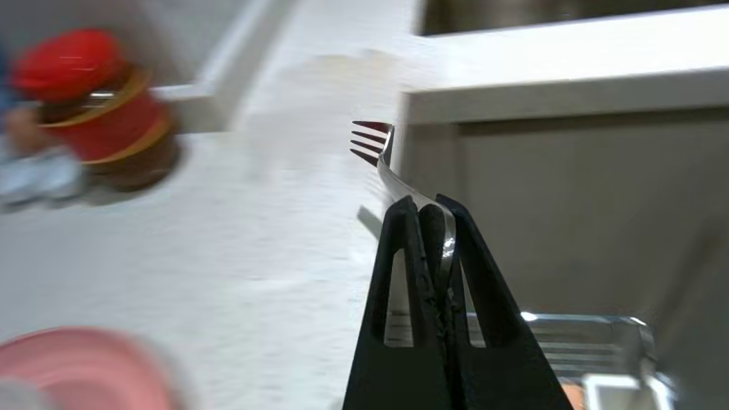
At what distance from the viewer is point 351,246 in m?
0.307

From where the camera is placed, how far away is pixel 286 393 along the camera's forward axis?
9.75 inches

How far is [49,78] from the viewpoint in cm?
33.3

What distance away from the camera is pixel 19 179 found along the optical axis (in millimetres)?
412

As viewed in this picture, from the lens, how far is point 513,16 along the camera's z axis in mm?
823

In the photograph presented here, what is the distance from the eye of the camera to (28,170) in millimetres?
414

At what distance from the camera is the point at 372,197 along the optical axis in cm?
33.5

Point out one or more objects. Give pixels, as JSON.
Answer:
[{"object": "fork", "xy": [388, 176]}, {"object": "red-lidded jar", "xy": [98, 109]}, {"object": "countertop", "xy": [281, 248]}]
